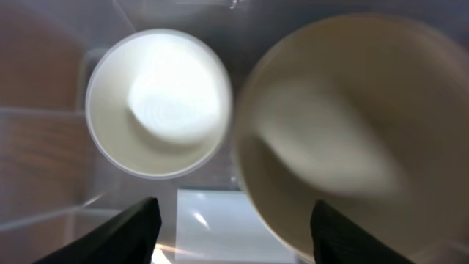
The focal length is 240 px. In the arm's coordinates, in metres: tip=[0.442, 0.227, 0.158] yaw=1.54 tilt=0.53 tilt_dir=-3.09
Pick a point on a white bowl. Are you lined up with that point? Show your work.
White bowl: at (158, 105)
Going straight down, the gripper lands at: (239, 179)
Offset right in the picture: about -0.076 m
Offset up in the picture: about 0.072 m
Picture right, in the arm's axes = (cos(yaw), sin(yaw)) = (cos(1.54), sin(1.54)) = (0.031, 1.000)
Picture up, in the arm's axes = (-sin(yaw), cos(yaw)) = (-1.000, 0.031)
Move = offset right * picture right + offset up * picture up = -0.076 * (0.031, 1.000) + 0.072 * (-1.000, 0.031) = (-0.074, -0.074) m
New position = tip + move = (0.442, 0.227) + (-0.074, -0.074) = (0.368, 0.153) m
Distance to move = sqrt((-0.074)^2 + (-0.074)^2) = 0.105 m
Lined up (within 0.02 m)? 0.105 >= 0.02, so no
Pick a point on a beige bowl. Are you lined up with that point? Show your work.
Beige bowl: at (375, 61)
Going straight down, the gripper lands at: (239, 179)
Offset right in the picture: about 0.100 m
Offset up in the picture: about 0.095 m
Picture right, in the arm's axes = (cos(yaw), sin(yaw)) = (cos(1.54), sin(1.54)) = (0.031, 1.000)
Picture up, in the arm's axes = (-sin(yaw), cos(yaw)) = (-1.000, 0.031)
Move = offset right * picture right + offset up * picture up = 0.100 * (0.031, 1.000) + 0.095 * (-1.000, 0.031) = (-0.092, 0.103) m
New position = tip + move = (0.442, 0.227) + (-0.092, 0.103) = (0.350, 0.330) m
Distance to move = sqrt((-0.092)^2 + 0.103^2) = 0.138 m
Lined up (within 0.02 m)? 0.138 >= 0.02, so no
